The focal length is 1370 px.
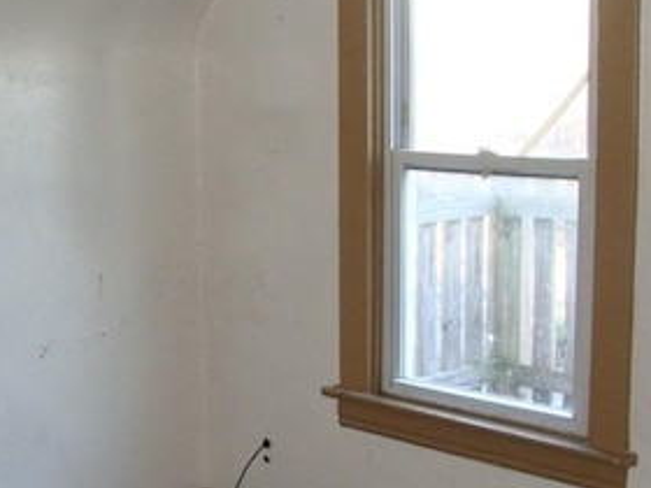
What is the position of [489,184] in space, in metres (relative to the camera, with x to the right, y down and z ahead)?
(0.43, -0.15, 3.68)

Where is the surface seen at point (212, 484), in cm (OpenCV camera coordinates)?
(-37, 79, 448)

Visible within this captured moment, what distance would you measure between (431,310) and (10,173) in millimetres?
1264

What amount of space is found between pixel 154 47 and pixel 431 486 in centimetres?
156

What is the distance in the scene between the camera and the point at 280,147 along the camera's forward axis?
4.12 m

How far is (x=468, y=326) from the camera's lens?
380 cm

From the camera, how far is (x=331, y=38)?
3.93 meters

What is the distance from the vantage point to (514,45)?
3.58 meters

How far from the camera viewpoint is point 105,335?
419 cm

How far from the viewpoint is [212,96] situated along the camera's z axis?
4307 millimetres

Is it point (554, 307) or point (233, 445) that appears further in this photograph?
point (233, 445)

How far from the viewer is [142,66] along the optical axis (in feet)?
13.8

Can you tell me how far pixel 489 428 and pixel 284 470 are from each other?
838 mm

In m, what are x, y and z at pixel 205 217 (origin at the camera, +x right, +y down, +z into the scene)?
(-0.38, -0.09, 4.39)

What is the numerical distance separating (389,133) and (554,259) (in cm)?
61

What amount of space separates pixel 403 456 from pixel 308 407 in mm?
380

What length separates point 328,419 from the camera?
13.4 ft

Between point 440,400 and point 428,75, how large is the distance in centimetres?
89

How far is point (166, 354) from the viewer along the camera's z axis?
4.36 metres

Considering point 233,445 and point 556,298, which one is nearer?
point 556,298
